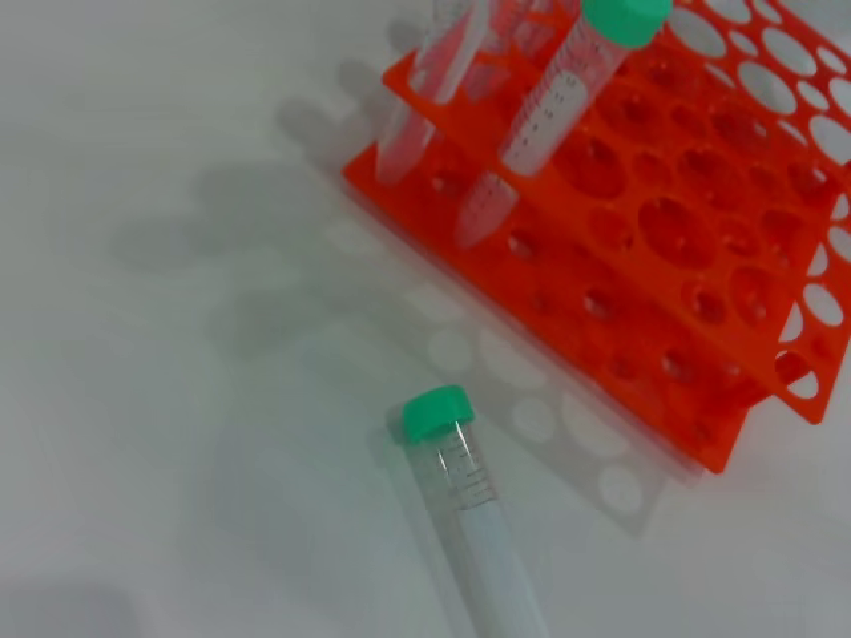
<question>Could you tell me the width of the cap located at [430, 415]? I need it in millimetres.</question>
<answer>13 millimetres</answer>
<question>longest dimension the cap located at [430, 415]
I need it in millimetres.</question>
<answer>22 millimetres</answer>
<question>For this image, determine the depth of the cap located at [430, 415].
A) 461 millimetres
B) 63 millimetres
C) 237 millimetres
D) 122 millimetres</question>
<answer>C</answer>
